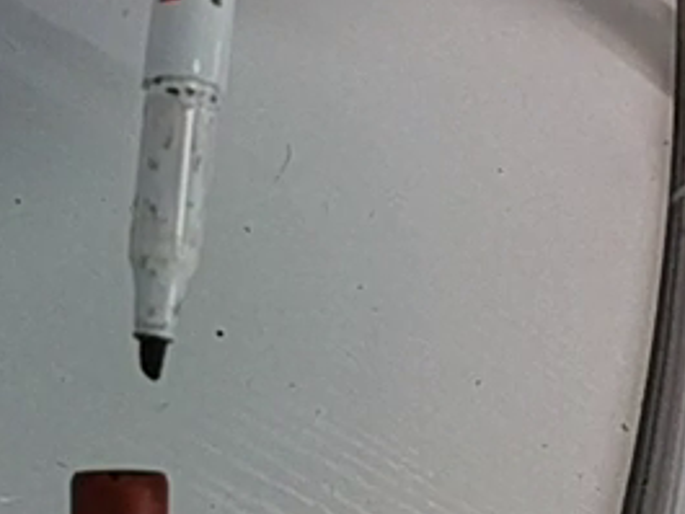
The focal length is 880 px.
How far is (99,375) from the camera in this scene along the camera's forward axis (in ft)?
0.69

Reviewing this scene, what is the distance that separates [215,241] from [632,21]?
0.982 feet

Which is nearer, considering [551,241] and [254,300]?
[254,300]

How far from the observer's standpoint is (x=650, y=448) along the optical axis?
283 millimetres

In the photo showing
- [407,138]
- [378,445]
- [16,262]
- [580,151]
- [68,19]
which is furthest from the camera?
[580,151]

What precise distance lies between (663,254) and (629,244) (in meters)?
0.02

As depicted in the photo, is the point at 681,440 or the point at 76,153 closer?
the point at 76,153

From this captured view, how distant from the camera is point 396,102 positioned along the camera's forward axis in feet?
1.04

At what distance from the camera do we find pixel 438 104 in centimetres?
32.7

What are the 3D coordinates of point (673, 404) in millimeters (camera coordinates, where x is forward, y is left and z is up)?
(295, -118, -50)

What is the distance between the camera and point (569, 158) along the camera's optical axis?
34.8 cm

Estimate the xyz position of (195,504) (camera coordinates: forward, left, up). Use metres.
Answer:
(0.203, 0.034, -0.060)

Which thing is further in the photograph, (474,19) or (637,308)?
(474,19)

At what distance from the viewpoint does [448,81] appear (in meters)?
0.34

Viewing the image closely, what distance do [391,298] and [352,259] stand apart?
0.02 m

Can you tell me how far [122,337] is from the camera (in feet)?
0.72

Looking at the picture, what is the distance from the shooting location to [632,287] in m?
0.32

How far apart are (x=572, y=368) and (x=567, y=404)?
0.01 m

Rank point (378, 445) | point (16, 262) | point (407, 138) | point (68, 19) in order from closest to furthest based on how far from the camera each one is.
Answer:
point (16, 262)
point (378, 445)
point (68, 19)
point (407, 138)

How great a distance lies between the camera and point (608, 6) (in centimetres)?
44.1

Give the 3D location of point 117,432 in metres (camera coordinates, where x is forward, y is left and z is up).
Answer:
(0.204, 0.053, -0.043)

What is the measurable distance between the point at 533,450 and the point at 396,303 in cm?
6.2

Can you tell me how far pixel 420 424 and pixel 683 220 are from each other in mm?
175
